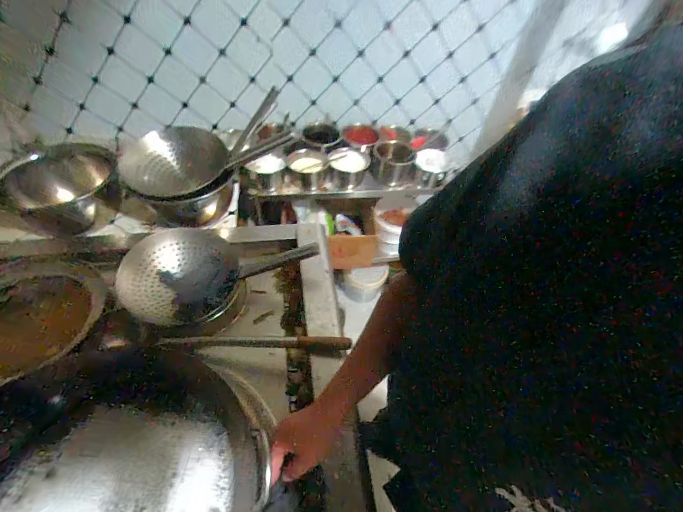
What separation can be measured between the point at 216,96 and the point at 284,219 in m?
0.46

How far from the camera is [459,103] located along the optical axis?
111.6 cm

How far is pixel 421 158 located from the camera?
1.05 m

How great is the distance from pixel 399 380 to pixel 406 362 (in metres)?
0.03

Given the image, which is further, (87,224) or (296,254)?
(87,224)

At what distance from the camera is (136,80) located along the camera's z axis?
95.4 centimetres

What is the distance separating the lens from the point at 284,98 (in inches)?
39.31

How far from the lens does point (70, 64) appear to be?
90.6 centimetres

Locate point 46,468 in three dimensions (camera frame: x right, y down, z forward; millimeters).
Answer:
(-410, 295, 431)

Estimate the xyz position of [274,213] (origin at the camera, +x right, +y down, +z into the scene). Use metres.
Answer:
(-0.239, -0.152, 1.111)

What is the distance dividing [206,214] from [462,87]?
943 millimetres

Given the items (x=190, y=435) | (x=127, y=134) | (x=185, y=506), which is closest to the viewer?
(x=185, y=506)

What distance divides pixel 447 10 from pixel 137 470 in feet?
4.58

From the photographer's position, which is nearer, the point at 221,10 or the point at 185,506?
the point at 185,506

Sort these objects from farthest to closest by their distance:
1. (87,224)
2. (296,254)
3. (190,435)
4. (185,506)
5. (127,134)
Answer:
(127,134)
(87,224)
(296,254)
(190,435)
(185,506)

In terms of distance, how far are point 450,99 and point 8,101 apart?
136.8 cm

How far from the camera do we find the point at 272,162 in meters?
1.00

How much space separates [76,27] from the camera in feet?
2.78

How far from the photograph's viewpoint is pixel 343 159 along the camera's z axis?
990 mm

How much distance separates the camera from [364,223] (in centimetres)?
133.0

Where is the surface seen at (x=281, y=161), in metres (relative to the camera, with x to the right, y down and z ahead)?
(-0.194, -0.305, 1.005)

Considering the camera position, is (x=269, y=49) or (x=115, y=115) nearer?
(x=269, y=49)

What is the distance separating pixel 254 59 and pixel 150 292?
0.73 meters
